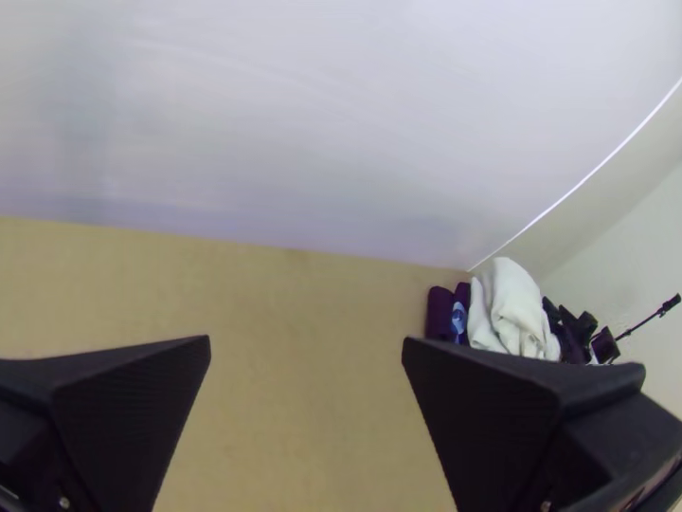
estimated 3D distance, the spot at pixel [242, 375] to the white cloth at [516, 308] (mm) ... 504
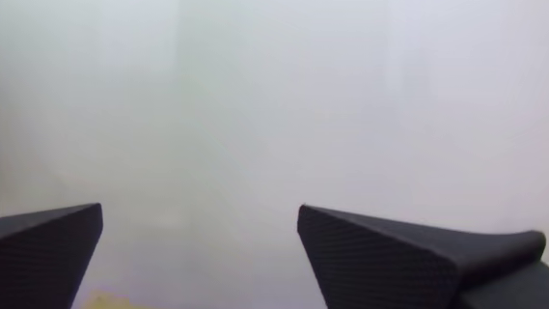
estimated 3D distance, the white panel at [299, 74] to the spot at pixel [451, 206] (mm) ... 465
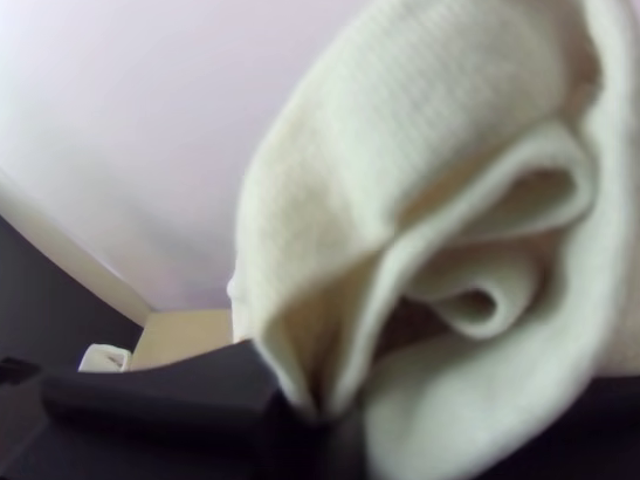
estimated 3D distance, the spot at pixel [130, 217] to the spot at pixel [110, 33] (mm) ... 510
